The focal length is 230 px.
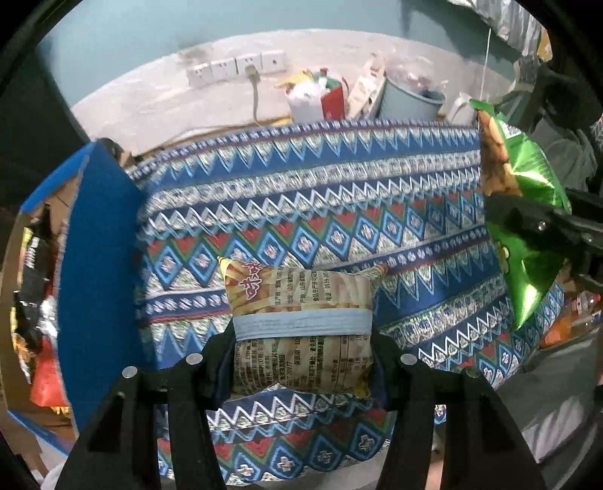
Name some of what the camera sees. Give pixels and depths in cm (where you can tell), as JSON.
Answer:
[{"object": "patterned tablecloth", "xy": [320, 211], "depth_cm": 25.8}, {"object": "blue-sided box", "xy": [98, 271]}, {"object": "small yellow snack pack", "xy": [302, 317], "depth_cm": 8.1}, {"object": "green bag", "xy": [525, 270]}]

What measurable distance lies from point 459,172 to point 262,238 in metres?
0.325

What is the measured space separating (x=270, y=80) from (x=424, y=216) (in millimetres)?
733

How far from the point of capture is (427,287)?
0.226m

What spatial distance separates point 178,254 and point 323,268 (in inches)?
5.89

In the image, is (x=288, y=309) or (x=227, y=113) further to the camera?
(x=227, y=113)

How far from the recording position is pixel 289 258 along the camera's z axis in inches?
9.19

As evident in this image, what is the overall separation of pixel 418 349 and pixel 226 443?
0.197 m

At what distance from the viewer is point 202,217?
237 mm

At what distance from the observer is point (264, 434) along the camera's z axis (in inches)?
5.94

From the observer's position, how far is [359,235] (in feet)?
0.823

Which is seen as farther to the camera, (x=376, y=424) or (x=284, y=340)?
(x=376, y=424)

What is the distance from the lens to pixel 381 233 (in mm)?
254

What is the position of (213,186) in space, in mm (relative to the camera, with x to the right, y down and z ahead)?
(-103, -81, 254)

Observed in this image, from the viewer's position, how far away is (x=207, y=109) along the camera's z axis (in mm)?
690

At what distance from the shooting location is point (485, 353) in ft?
0.568

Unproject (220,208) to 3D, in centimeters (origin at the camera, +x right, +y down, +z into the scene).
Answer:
(-8.9, -5.1, 24.5)

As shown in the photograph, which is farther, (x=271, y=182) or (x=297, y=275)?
(x=271, y=182)
